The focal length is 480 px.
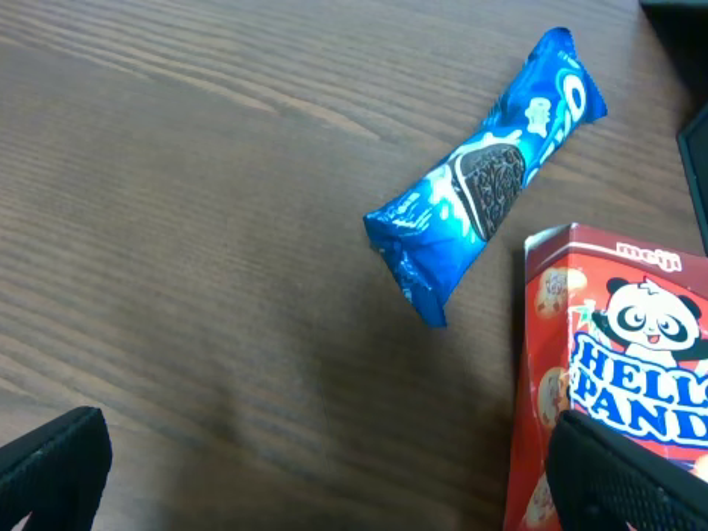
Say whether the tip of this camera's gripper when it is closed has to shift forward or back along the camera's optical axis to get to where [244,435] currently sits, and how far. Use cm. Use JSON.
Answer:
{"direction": "forward", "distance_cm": 7.9}

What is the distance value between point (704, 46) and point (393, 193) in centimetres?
29.5

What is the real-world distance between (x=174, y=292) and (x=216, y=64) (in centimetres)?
15.8

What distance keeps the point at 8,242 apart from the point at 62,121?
0.079 m

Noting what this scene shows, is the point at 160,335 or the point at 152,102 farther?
the point at 152,102

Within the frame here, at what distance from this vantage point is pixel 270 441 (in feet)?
0.574

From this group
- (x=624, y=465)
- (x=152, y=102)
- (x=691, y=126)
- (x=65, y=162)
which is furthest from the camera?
(x=691, y=126)

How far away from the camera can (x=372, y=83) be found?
29.5 centimetres

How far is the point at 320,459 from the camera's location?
6.86 inches

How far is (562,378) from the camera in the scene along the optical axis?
0.522 feet

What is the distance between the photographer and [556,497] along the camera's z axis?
0.312 feet

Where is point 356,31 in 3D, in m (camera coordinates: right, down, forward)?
(0.001, -0.158, 0.322)

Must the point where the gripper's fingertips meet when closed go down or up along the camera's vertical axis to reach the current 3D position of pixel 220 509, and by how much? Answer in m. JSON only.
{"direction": "down", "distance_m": 0.050}

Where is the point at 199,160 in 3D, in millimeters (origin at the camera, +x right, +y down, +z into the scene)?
(-80, -54, 243)

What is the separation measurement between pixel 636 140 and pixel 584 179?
2.20 inches

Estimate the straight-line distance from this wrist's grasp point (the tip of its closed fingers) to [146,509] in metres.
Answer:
0.101

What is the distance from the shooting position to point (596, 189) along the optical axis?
10.70 inches

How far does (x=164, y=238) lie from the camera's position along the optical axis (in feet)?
0.704

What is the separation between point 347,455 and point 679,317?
0.127 meters

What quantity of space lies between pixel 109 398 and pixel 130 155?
0.126 meters

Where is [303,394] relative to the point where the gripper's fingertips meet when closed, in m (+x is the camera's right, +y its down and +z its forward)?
(-0.013, 0.016, 0.091)

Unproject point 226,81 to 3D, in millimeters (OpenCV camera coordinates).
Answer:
(-76, -108, 278)

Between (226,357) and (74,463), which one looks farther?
(226,357)

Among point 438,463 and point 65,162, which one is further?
point 65,162

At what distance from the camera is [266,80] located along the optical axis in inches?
11.14

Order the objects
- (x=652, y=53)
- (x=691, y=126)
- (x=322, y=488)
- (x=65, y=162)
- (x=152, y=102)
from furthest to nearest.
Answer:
(x=652, y=53)
(x=691, y=126)
(x=152, y=102)
(x=65, y=162)
(x=322, y=488)

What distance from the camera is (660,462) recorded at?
0.074m
